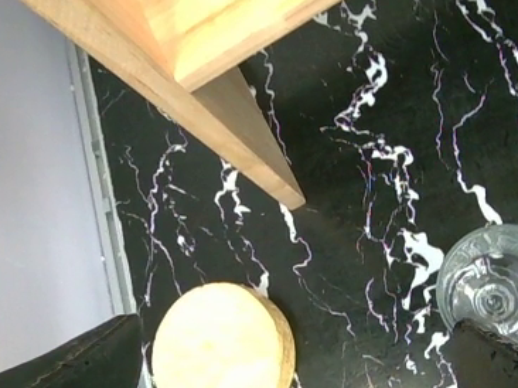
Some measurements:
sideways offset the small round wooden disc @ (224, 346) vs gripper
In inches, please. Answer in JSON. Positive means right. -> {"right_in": -2.1}
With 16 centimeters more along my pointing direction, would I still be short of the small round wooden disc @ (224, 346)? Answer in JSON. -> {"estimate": false}
